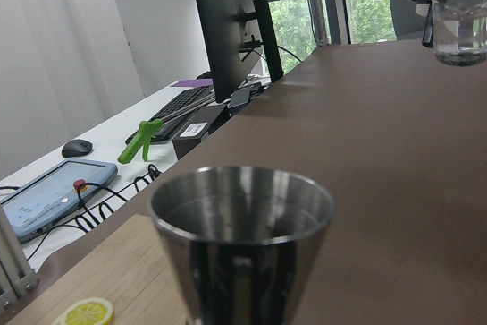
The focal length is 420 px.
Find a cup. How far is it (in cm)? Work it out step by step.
Location: (231, 273)
Edge pixels: (163, 245), (319, 245)
Size in the image = 319 - 163 = 156 px
Actual size ≈ 8.2 cm
Distance from the camera = focal length × actual size / size in the image = 420 × 8.2 / 156 = 22.1 cm
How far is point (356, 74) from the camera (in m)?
1.07
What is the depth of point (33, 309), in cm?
50.0
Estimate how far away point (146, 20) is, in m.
2.56
